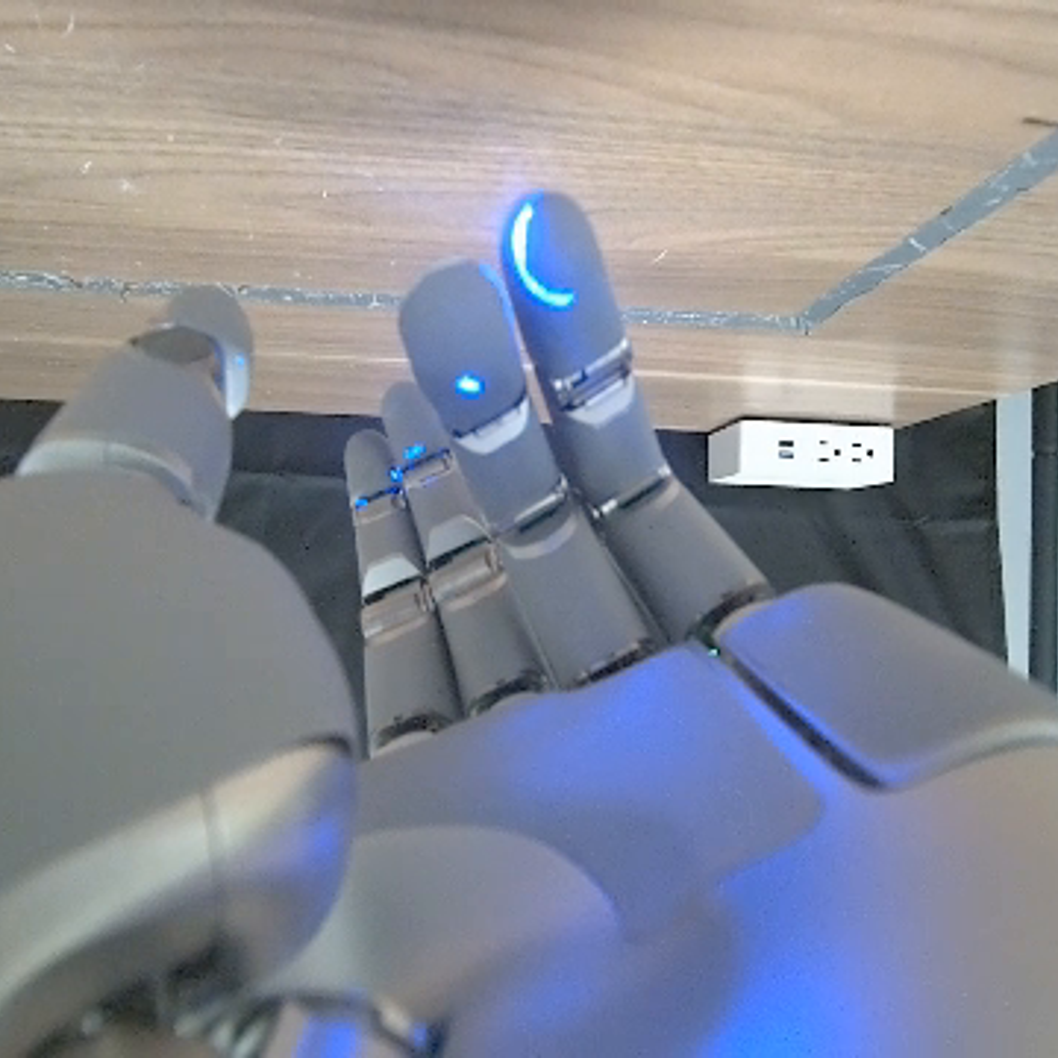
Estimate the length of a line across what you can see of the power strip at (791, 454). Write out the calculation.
Actual size ≈ 15.1 cm
Endpoints: (709, 450), (891, 459)
Size in the image = √((891 − 709)² + (459 − 450)²) = 182 px
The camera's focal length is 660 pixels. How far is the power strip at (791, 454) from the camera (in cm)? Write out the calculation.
Depth = focal length × actual size ÷ size in the image = 660 × 15.1 ÷ 182 = 54.8 cm
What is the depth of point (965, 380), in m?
0.44
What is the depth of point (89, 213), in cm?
26.0
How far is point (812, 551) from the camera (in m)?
0.62
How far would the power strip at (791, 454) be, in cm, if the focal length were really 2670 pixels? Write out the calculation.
Depth = focal length × actual size ÷ size in the image = 2670 × 15.1 ÷ 182 = 221.5 cm
